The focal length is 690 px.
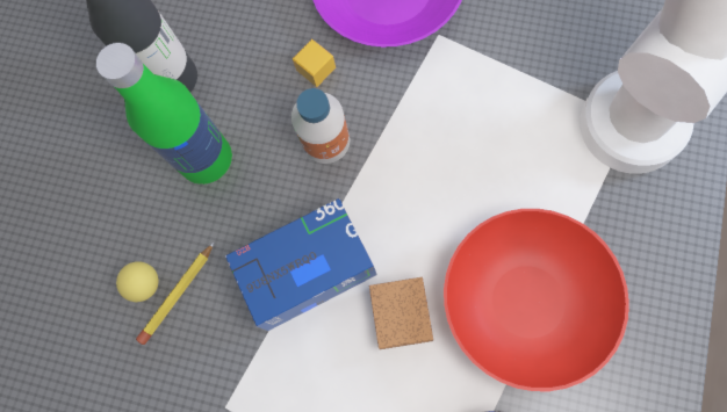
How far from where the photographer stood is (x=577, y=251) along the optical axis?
670mm

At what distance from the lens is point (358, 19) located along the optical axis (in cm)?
76.7

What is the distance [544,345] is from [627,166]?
19.5 centimetres

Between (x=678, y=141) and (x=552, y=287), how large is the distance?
0.620ft

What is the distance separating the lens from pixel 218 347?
693 millimetres

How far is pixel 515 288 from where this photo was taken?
68.2 cm

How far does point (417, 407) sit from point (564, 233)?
218mm

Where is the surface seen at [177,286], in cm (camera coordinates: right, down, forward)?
(-18.7, 8.0, 70.2)

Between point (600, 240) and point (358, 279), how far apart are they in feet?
0.76

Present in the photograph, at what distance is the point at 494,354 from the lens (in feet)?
2.15

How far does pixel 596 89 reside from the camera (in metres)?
0.69

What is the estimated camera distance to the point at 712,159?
704 mm

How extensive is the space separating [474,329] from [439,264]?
0.07 meters

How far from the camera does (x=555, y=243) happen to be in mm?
677

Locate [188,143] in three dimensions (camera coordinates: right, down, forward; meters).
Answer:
(-0.160, -0.057, 0.633)

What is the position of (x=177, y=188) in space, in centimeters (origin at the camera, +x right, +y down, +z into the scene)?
(-19.8, -1.9, 73.9)

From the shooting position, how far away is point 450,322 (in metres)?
0.64
